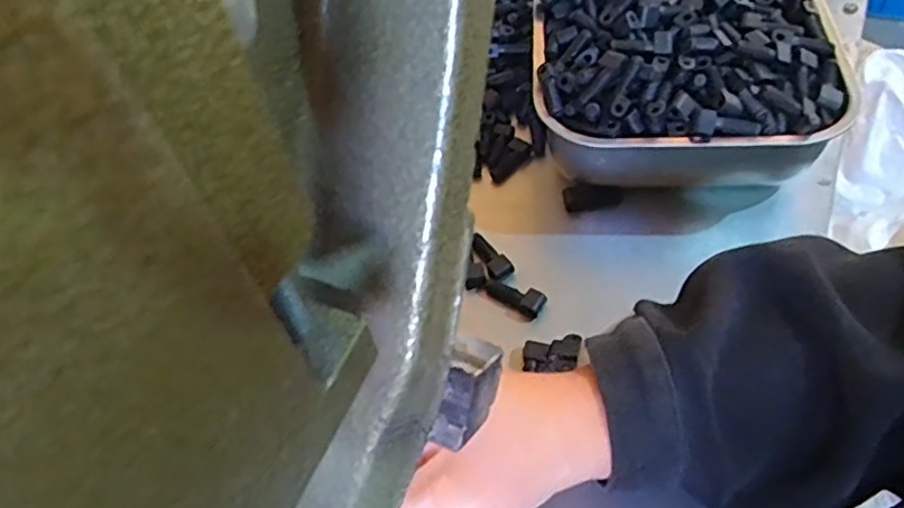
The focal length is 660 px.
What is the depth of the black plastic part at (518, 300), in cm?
37.9
